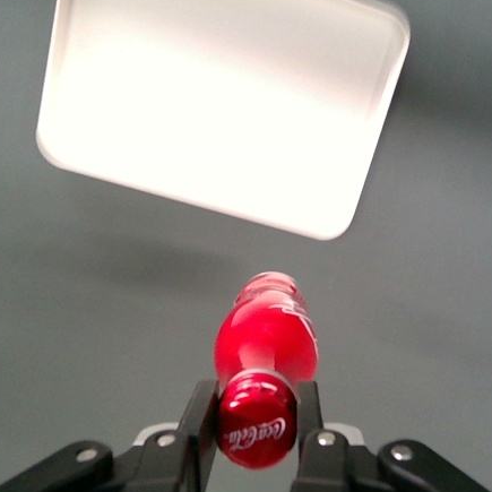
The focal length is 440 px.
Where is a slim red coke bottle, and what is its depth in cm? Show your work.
Position in the image: (265, 351)
Opposite edges: (216, 370), (314, 370)
Span in the image = 314 - 216 = 98 px
True span ≈ 4.1 cm
Depth = focal length * true span / span in the image = 440 * 4.1 / 98 = 18.4 cm
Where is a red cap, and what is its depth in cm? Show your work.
Position in the image: (257, 407)
Opposite edges: (252, 468), (262, 372)
Span in the image = sqrt((262 - 252)^2 + (468 - 372)^2) = 97 px
True span ≈ 3.0 cm
Depth = focal length * true span / span in the image = 440 * 3.0 / 97 = 13.6 cm
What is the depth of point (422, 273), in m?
0.564
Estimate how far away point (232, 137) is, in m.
0.506
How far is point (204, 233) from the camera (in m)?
0.534
